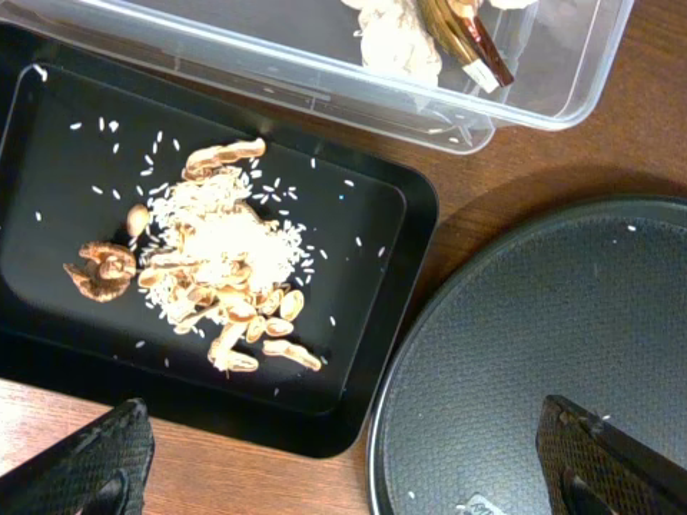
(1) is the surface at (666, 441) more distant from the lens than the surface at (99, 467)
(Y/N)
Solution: Y.
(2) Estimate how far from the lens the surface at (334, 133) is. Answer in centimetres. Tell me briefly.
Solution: Somewhere near 30.2 centimetres.
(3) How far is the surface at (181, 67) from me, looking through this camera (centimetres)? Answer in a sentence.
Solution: The camera is 28.3 centimetres from the surface at (181, 67).
